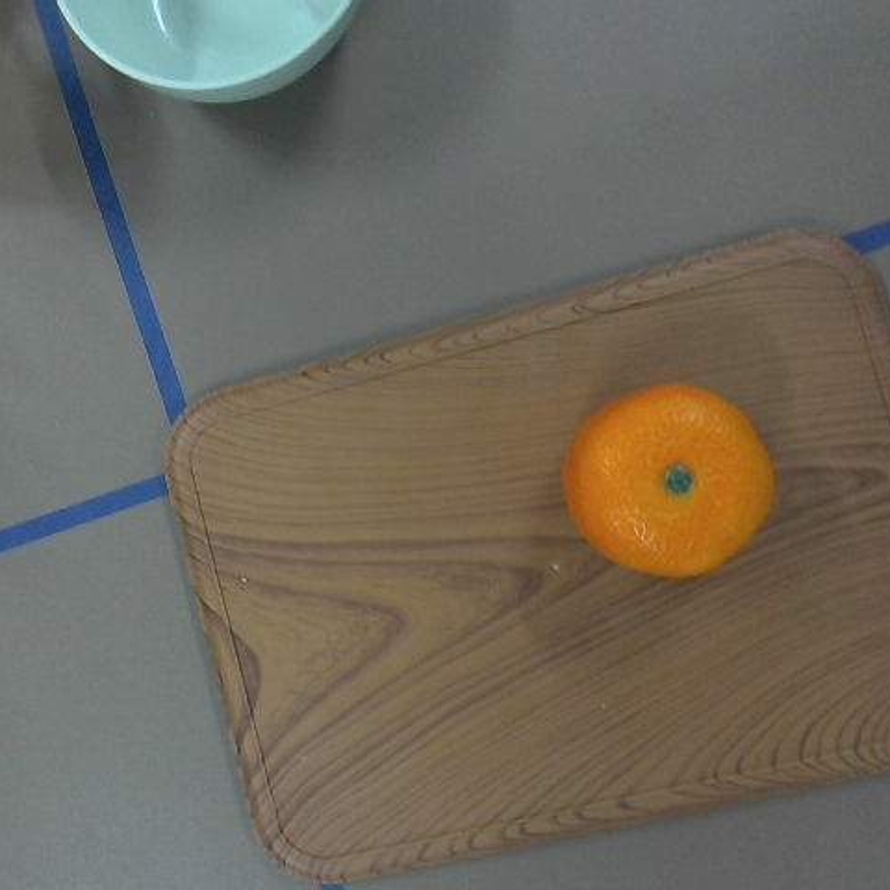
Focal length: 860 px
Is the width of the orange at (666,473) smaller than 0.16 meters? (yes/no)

yes

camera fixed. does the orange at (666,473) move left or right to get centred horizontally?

left

